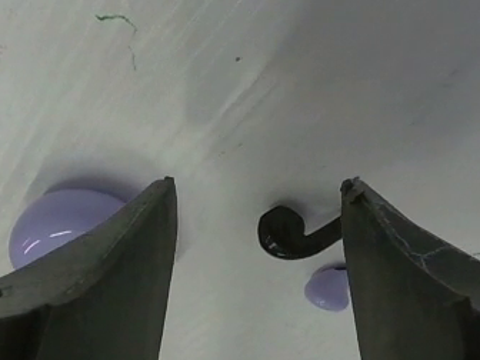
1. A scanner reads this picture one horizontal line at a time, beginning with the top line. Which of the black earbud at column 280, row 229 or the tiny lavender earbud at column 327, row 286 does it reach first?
The black earbud
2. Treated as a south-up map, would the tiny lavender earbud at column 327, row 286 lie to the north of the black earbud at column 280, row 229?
Yes
